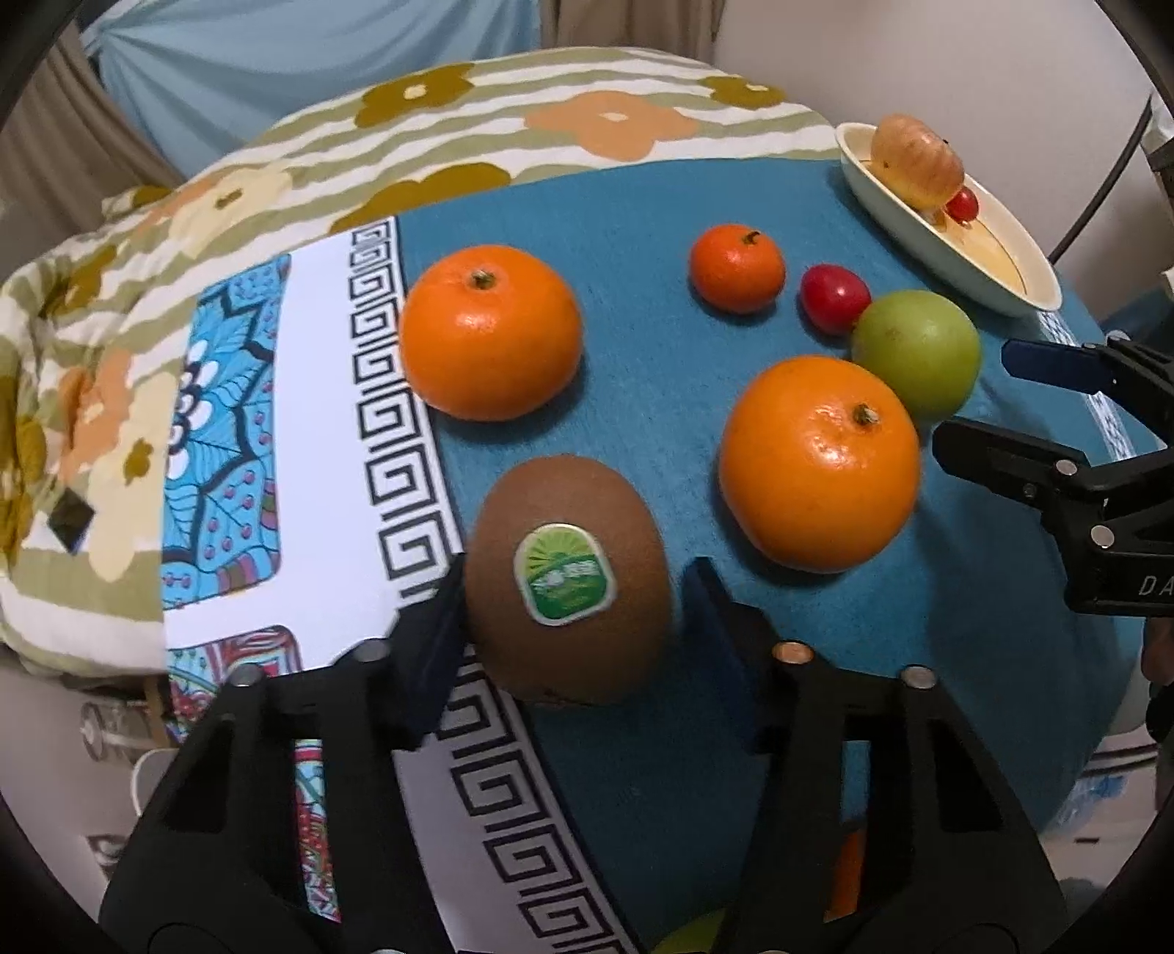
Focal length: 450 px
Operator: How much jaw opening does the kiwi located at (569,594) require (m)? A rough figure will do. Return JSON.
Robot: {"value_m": 0.05}
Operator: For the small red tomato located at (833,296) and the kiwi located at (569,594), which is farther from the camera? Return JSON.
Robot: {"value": "small red tomato"}
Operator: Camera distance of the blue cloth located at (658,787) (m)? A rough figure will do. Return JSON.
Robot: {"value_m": 0.10}
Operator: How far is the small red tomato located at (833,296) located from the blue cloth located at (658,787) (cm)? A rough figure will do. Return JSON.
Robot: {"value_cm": 18}
